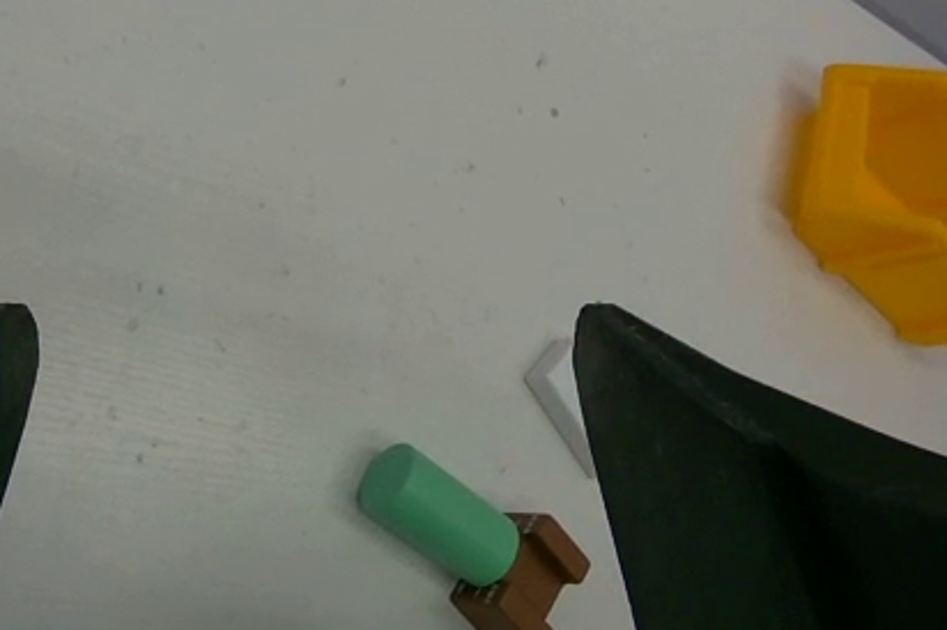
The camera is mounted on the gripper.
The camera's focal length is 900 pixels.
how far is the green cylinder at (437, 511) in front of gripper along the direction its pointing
Roughly 2.3 inches
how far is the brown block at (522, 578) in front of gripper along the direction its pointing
Roughly 1.8 inches
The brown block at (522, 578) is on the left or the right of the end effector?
Right
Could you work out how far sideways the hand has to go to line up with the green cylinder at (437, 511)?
1.7 inches right
